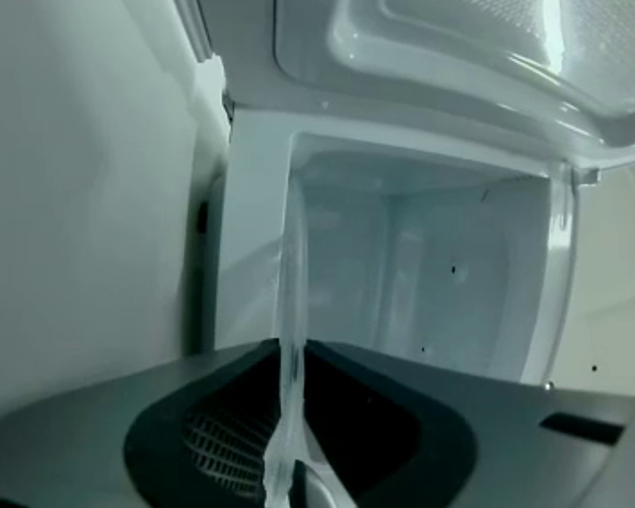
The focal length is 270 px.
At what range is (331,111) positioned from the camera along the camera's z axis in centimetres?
10.5

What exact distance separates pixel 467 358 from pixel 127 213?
0.29 m

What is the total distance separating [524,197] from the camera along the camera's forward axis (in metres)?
0.17

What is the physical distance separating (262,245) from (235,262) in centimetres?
1.4

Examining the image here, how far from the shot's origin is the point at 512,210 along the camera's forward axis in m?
0.18

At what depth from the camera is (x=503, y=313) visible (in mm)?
194

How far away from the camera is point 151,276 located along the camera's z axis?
94 millimetres

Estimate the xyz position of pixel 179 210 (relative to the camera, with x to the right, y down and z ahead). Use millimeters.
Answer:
(-63, -19, 112)

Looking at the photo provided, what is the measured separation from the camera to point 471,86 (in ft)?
0.25

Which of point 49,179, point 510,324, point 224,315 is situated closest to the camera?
point 49,179

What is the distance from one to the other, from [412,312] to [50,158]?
1.276 feet

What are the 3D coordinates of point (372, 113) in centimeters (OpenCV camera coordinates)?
(2.5, -5.9, 10.5)

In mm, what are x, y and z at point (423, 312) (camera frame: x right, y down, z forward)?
(135, 77, 343)

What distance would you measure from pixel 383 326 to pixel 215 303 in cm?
33.4

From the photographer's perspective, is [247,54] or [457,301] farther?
[457,301]

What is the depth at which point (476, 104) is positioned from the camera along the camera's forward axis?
3.35 inches

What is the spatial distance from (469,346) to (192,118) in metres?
0.29

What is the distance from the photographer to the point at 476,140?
4.82 inches

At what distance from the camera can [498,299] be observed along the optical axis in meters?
0.20

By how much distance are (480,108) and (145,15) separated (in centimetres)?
12.0

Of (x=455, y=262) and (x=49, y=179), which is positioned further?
(x=455, y=262)

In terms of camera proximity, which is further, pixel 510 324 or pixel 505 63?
pixel 510 324

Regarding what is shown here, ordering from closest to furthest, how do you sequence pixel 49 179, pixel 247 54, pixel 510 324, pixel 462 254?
pixel 49 179, pixel 247 54, pixel 510 324, pixel 462 254
